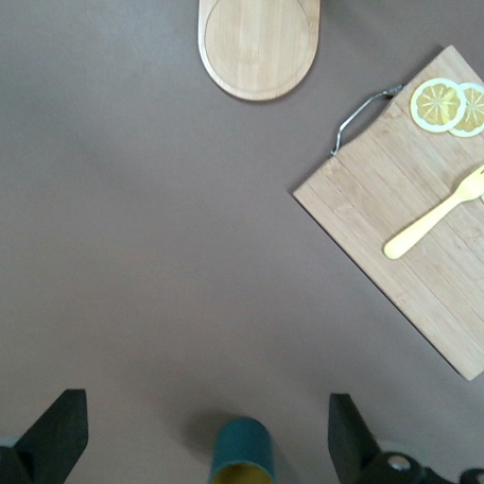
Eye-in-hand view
How much space is there between your fingertips and the teal cup at (242, 482)?
[A] 36.4 inches
[B] 16.7 inches
[C] 7.6 inches
-> B
For this image, determine the depth of the handle at (414, 232).
[A] 37.5 inches
[B] 19.2 inches
-> B
What's the image-vertical offset of the handle at (414, 232) from the gripper's line in the wrist camera?
[A] down 2.6 inches
[B] up 2.6 inches
-> B
Is the gripper to the left of the handle at (414, 232) in the image?
[A] No
[B] Yes
-> B
